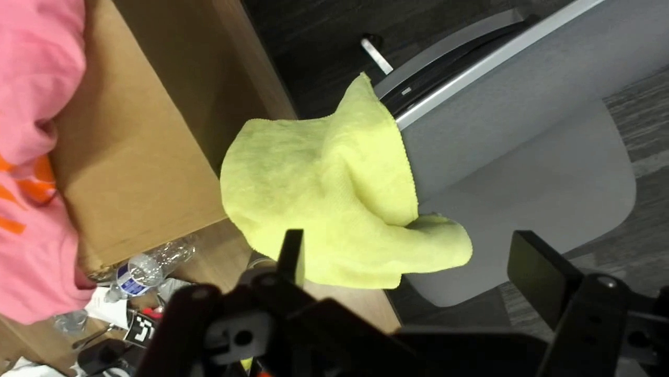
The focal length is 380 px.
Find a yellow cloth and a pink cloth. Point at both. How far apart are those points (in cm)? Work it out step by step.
Yellow cloth: at (316, 177), depth ≈ 24.7 cm
Pink cloth: at (45, 286), depth ≈ 37.8 cm
Offset in the image plane ≈ 29.3 cm
Depth offset = 37.8 - 24.7 = 13.1 cm
Distance = √(offset in the image plane² + depth offset²) = √(29.3² + 13.1²) = 32.1 cm
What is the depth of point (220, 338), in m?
0.106
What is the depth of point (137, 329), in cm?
75.2
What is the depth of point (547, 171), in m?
0.799
